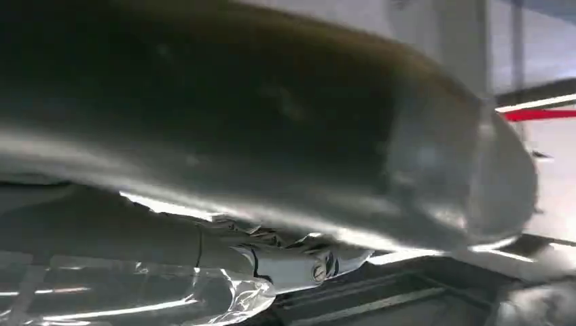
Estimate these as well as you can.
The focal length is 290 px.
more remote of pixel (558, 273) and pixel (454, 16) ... Pixel (558, 273)
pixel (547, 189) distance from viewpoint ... 374 cm
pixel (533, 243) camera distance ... 384 cm
